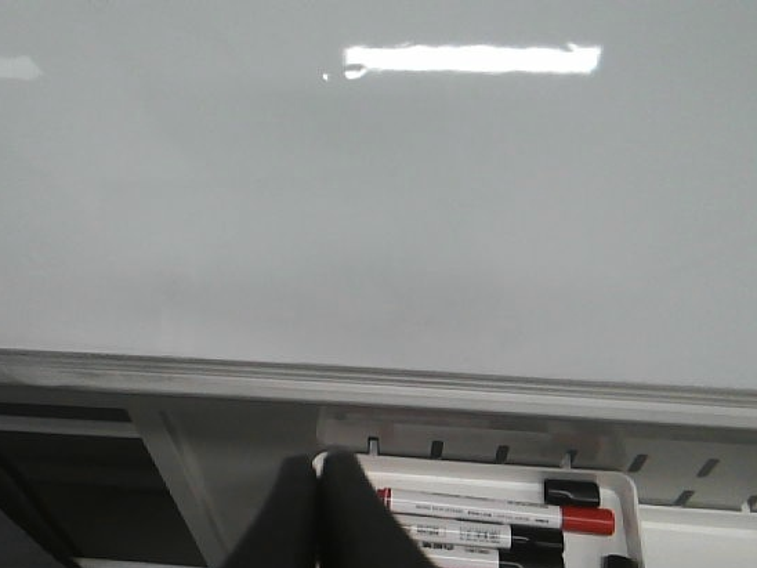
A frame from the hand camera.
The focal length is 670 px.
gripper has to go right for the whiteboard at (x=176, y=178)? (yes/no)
No.
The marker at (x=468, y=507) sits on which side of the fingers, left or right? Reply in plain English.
Relative to my fingers, the marker at (x=468, y=507) is on my right.
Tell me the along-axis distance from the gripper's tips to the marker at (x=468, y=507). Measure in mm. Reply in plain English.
The approach depth from the fingertips to the marker at (x=468, y=507) is about 254 millimeters.
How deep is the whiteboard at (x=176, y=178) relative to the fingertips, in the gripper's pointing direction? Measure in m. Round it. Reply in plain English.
The approach-axis offset between the TCP and the whiteboard at (x=176, y=178) is 0.20 meters.
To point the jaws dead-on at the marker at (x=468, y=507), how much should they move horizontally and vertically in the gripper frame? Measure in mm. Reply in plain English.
The alignment correction needed for the marker at (x=468, y=507) in the gripper's own frame is 94 millimeters to the right and 188 millimeters down.
